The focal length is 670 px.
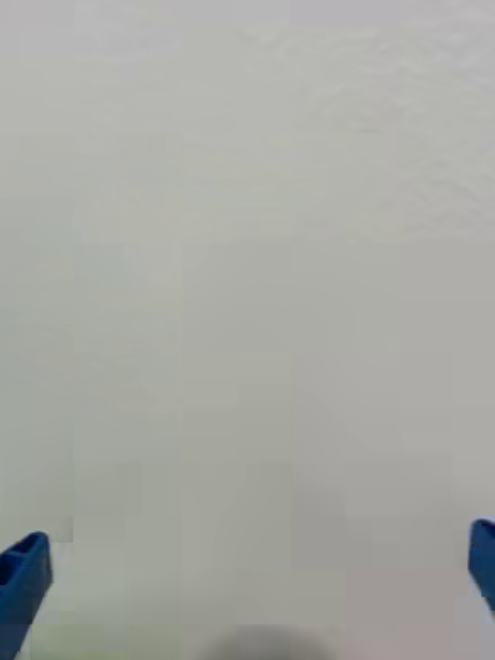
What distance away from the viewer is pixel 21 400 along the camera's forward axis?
0.30 metres

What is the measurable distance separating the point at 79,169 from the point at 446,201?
136 mm

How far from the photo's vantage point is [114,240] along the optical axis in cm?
25.8

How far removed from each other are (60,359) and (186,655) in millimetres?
147

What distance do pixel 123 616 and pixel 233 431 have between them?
121mm

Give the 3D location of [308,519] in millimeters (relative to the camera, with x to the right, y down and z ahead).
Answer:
(23, 73, 253)

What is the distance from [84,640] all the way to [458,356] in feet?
0.78

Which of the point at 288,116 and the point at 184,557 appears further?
the point at 184,557

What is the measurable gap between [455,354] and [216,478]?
108mm

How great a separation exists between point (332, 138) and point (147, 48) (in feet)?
0.24

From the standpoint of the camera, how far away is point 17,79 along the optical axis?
10.13 inches

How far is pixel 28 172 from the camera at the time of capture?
0.873ft

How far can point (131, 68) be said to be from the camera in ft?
0.78

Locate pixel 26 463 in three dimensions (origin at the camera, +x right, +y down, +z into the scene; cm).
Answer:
(-10.1, 6.2, 30.6)

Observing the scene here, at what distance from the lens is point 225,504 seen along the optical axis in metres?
0.27

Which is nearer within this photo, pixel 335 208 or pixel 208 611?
pixel 335 208

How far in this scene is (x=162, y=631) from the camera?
0.30 meters

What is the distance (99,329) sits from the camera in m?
0.27

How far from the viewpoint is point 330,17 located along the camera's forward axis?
0.21m

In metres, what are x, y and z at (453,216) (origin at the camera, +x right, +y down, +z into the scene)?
(0.064, -0.035, 0.207)

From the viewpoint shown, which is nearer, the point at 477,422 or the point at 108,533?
the point at 477,422
